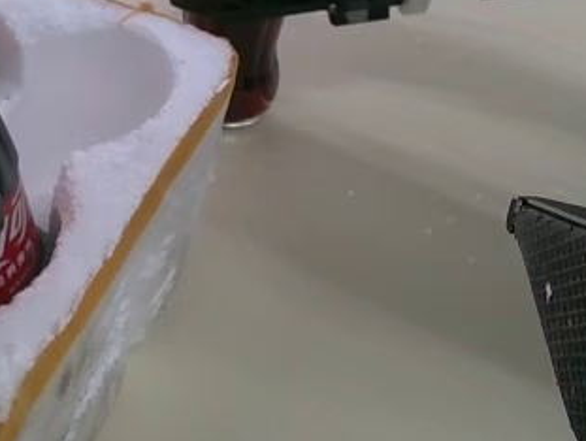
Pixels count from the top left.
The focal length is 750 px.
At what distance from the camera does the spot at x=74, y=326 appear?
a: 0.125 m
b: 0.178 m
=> b
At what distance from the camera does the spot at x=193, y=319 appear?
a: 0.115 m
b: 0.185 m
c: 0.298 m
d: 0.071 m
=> c
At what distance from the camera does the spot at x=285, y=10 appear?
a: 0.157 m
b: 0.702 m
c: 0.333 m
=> c
